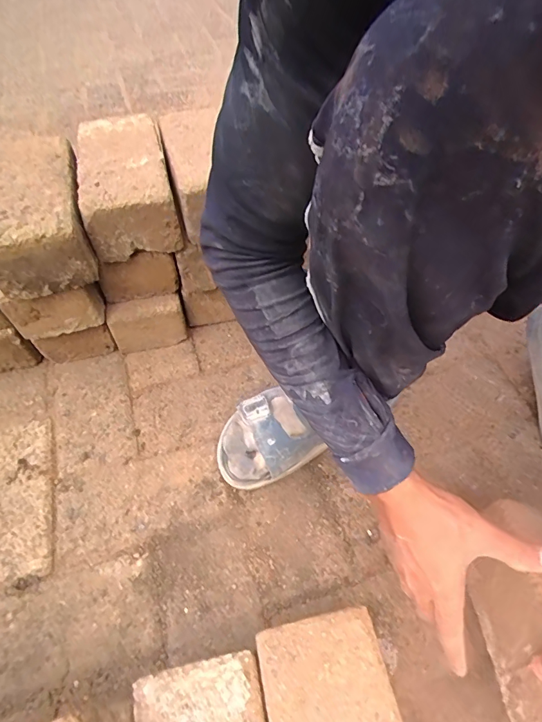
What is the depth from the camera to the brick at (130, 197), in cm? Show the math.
Edge pixels: (94, 120), (127, 260)
Real size parallel to the image plane ≈ 18.2 cm
Apparent size = √((127 − 94)² + (260 − 120)²) = 144 px
Focal length ≈ 420 px
Depth = focal length × real size / apparent size = 420 × 18.2 / 144 = 53.1 cm
